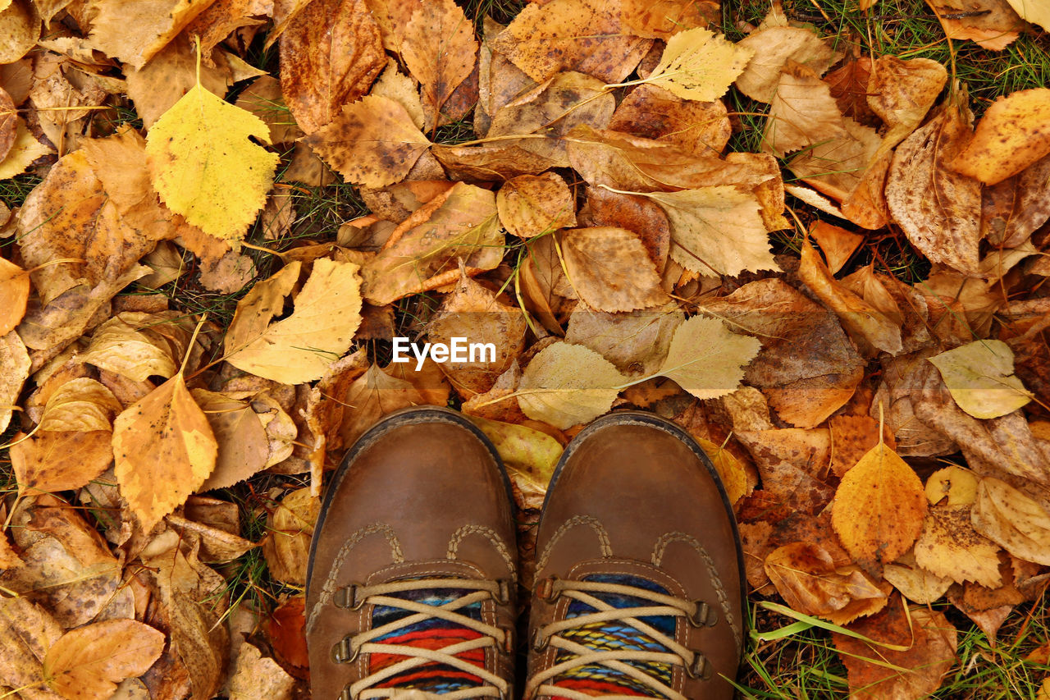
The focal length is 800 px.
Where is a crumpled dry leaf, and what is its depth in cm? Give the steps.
Pixel: (937, 191)
Opposite edges: (933, 118), (943, 263)
Size in the image = √((943 − 933)² + (263 − 118)²) = 145 px
Real size ≈ 7.3 cm
Distance = focal length × real size ÷ size in the image = 800 × 7.3 ÷ 145 = 40.3 cm
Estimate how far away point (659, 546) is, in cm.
42.0
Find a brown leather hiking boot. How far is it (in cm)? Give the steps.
Pixel: (636, 569)
Opposite edges: (633, 693), (637, 414)
Size in the image = √((637 − 633)² + (693 − 414)²) = 279 px
Real size ≈ 14.6 cm
Distance = focal length × real size ÷ size in the image = 800 × 14.6 ÷ 279 = 41.9 cm
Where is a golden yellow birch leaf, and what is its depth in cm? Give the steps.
Pixel: (162, 451)
Opposite edges: (145, 528), (179, 373)
Size in the image = √((179 − 145)² + (528 − 373)²) = 159 px
Real size ≈ 8.2 cm
Distance = focal length × real size ÷ size in the image = 800 × 8.2 ÷ 159 = 41.3 cm
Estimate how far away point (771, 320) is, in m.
0.41
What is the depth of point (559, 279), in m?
0.42
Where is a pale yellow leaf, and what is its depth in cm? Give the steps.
Pixel: (211, 163)
Opposite edges: (183, 96), (243, 236)
Size in the image = √((243 − 183)² + (236 − 96)²) = 152 px
Real size ≈ 7.7 cm
Distance = focal length × real size ÷ size in the image = 800 × 7.7 ÷ 152 = 40.5 cm
